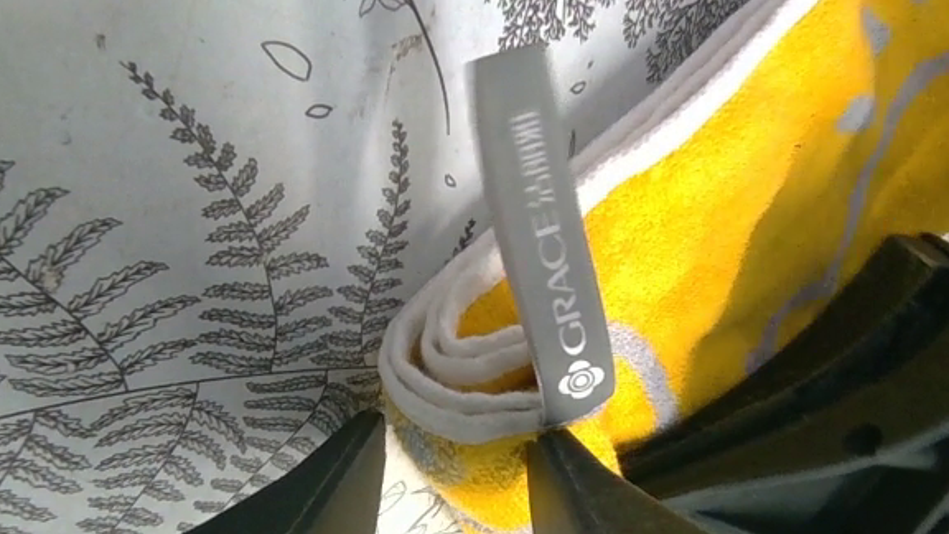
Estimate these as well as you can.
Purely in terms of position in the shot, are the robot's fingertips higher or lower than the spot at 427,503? Higher
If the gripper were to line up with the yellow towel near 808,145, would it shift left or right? right
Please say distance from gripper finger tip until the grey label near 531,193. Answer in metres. 0.059
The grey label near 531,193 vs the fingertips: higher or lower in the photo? Higher
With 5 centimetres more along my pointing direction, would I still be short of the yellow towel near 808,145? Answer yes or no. Yes
